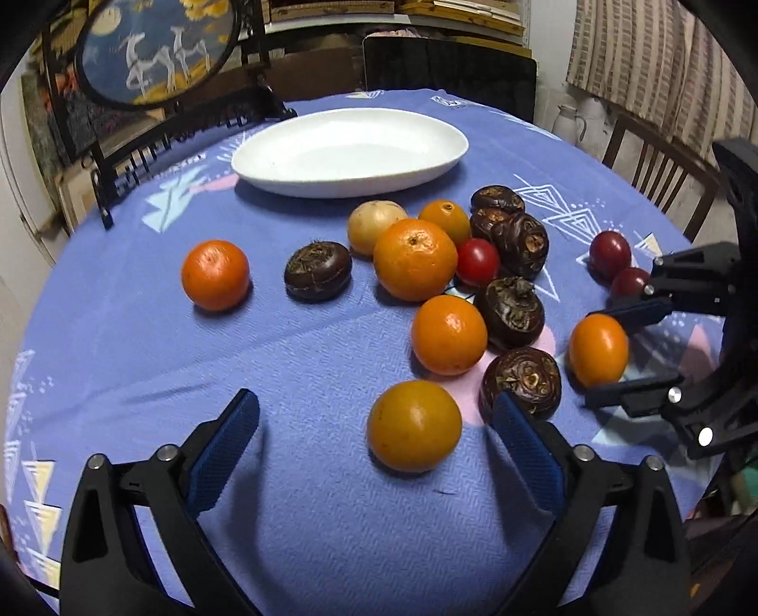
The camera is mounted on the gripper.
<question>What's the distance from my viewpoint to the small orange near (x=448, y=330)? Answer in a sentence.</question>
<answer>In this image, the depth of the small orange near (x=448, y=330) is roughly 120 millimetres.</answer>
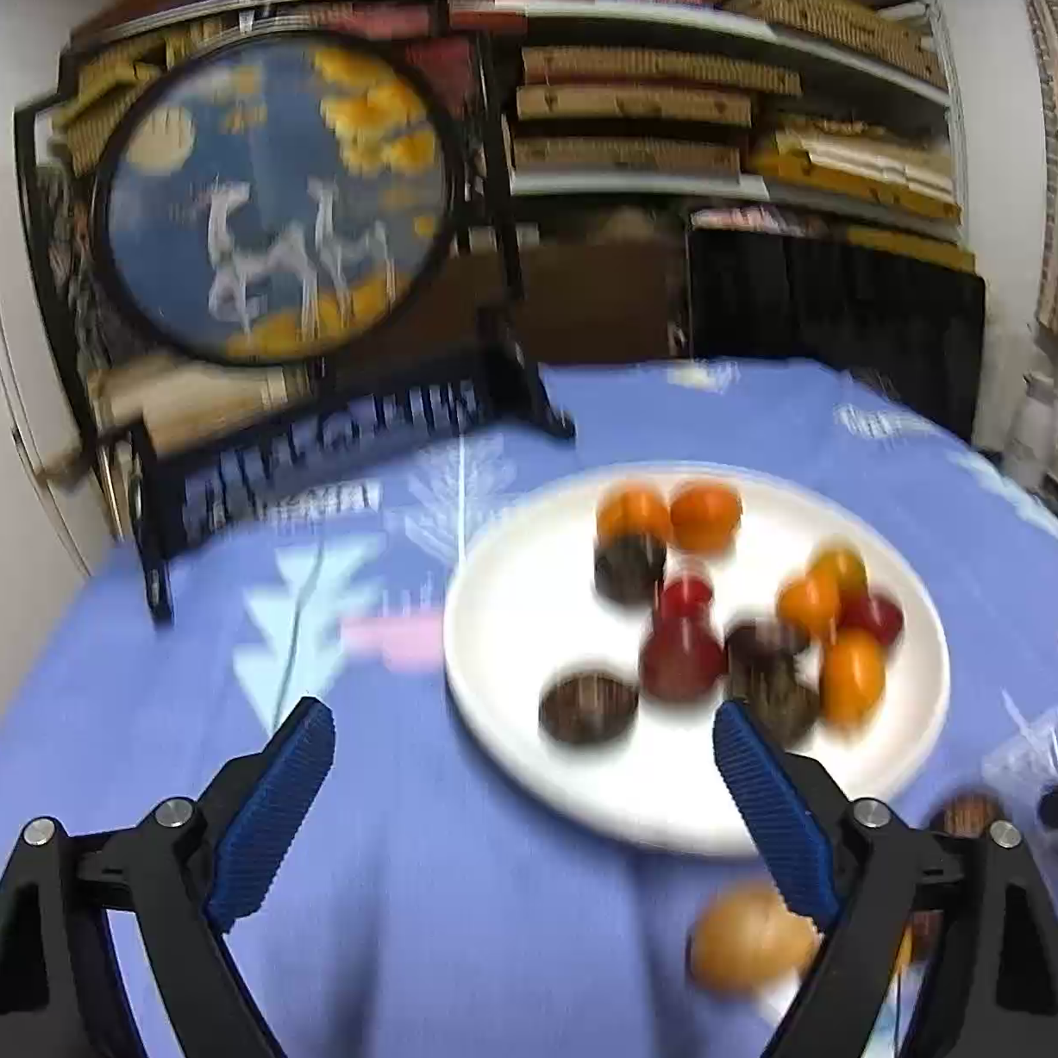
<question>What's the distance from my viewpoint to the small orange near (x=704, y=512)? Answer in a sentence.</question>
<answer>In this image, the depth of the small orange near (x=704, y=512) is roughly 292 millimetres.</answer>
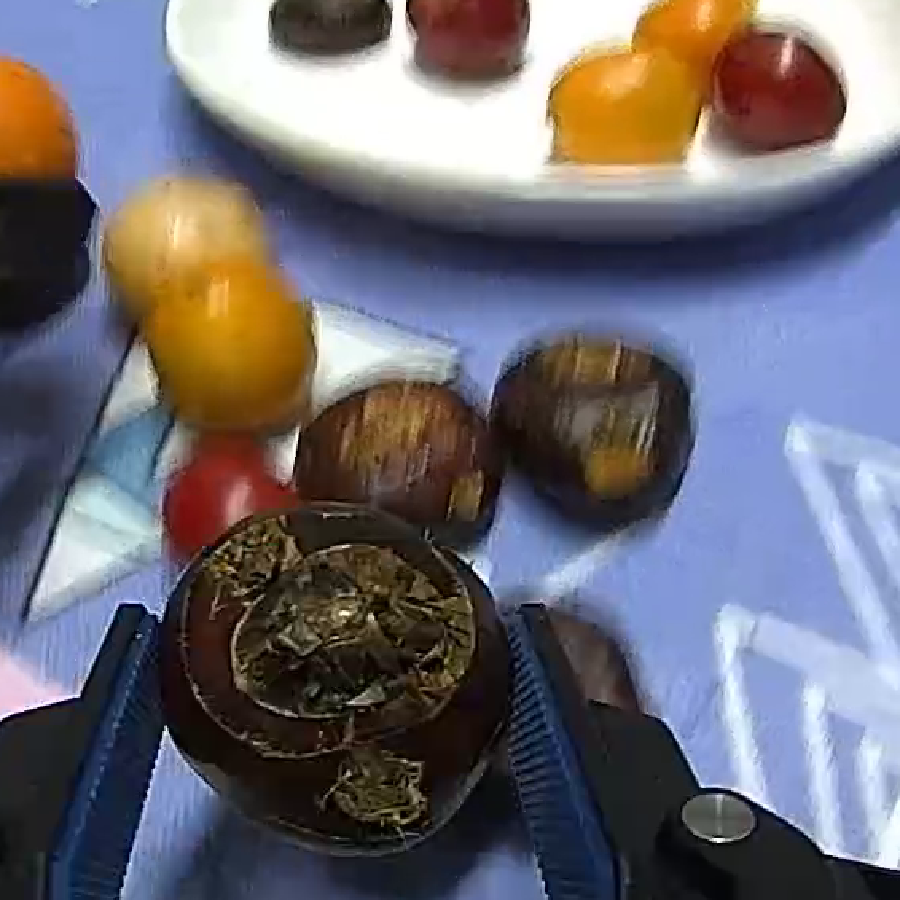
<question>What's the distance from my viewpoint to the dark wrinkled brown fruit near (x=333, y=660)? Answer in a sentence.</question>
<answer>In this image, the depth of the dark wrinkled brown fruit near (x=333, y=660) is roughly 104 millimetres.</answer>
